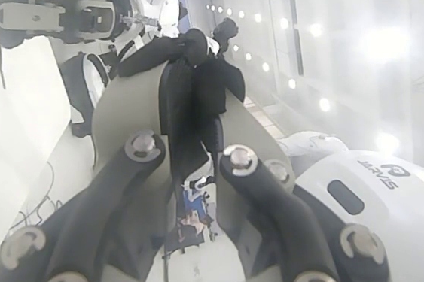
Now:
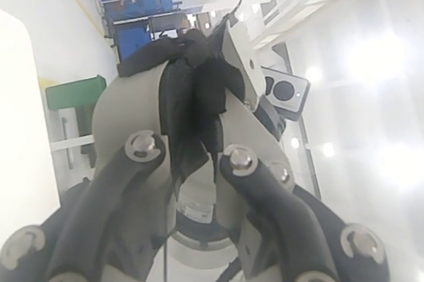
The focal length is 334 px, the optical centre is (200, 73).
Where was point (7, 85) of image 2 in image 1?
out of view
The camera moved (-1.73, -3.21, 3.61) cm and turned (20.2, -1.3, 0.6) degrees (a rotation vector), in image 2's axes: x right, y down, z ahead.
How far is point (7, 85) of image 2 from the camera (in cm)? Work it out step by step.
Match in image 1: out of view, so can't triangulate
Depth by eye ≈ 64.9 cm
